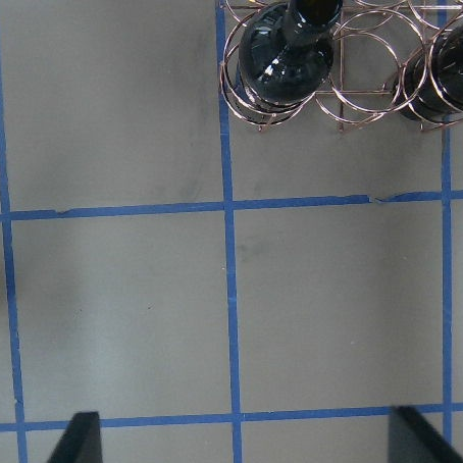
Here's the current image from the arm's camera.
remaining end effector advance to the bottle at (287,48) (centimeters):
17
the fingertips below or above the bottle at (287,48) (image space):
below
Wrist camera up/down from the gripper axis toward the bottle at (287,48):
up
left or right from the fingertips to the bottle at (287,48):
right
